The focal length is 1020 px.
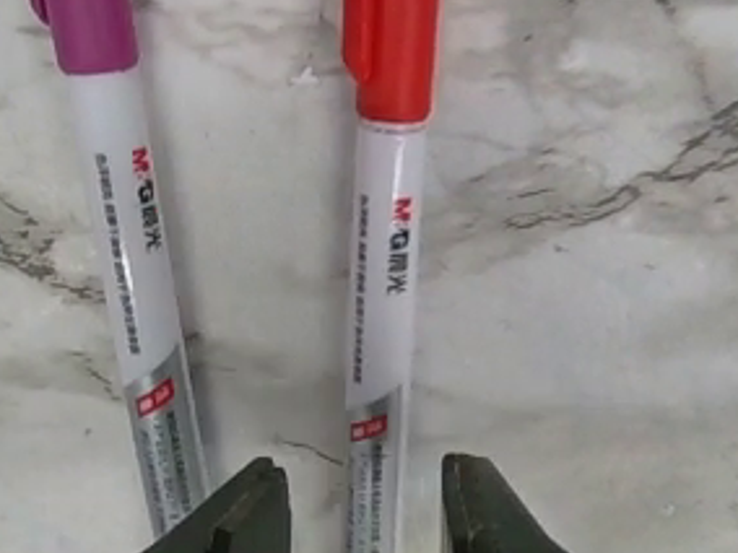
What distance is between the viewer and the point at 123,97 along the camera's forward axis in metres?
0.143

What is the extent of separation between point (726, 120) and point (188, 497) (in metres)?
0.104

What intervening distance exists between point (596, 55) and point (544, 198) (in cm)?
2.3

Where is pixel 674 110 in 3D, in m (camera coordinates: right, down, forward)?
(0.046, -0.025, 0.155)

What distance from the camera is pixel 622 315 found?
0.167 metres

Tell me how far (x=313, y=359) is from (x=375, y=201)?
0.032 meters

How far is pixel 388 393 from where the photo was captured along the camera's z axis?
0.160 m

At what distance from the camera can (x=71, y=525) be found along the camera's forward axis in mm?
177

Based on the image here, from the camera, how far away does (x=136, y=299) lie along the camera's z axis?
0.152 meters

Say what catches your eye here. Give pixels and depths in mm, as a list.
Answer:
- purple-capped pen (110,133): 143 mm
- red-capped pen (380,211): 150 mm

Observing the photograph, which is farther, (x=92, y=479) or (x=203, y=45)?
(x=92, y=479)

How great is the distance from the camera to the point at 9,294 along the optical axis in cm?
16.2

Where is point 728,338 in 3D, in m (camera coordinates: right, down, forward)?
(0.061, 0.011, 0.169)

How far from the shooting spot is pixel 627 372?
6.73 inches

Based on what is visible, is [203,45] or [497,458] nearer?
[203,45]

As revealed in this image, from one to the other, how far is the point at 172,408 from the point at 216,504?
0.135ft

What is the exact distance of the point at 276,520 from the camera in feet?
0.433
